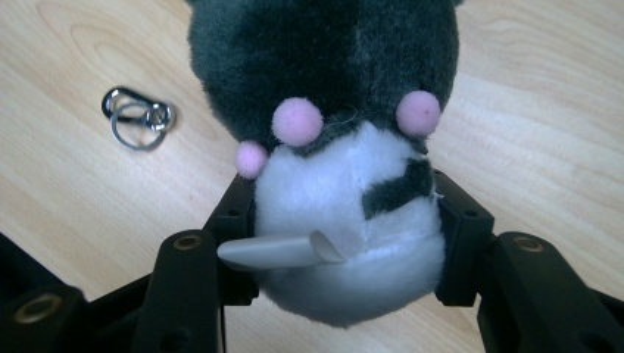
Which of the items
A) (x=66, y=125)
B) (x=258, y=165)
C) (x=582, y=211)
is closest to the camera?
(x=258, y=165)

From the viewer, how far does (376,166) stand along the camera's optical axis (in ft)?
0.241

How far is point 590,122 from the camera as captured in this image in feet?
0.601

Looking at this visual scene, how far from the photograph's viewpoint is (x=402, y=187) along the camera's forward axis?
75 mm

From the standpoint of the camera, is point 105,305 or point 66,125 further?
point 66,125

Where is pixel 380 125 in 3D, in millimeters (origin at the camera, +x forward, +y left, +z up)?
(76, -16, 12)

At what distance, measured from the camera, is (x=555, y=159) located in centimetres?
18.4

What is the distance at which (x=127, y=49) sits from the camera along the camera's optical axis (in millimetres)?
207

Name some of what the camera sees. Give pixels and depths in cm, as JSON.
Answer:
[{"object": "small plush toy", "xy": [339, 147], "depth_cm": 7.4}]

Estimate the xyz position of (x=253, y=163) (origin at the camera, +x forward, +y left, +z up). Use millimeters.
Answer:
(88, 16, 3)

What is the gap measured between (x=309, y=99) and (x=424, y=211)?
1.53 inches

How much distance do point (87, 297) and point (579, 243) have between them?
0.301 metres

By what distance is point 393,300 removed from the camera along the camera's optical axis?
7.5 centimetres

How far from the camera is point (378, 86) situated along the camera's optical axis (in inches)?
2.88

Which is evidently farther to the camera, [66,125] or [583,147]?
[66,125]

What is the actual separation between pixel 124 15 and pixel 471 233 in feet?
0.784

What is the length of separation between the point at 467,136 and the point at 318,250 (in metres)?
0.156

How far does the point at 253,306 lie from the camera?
196mm
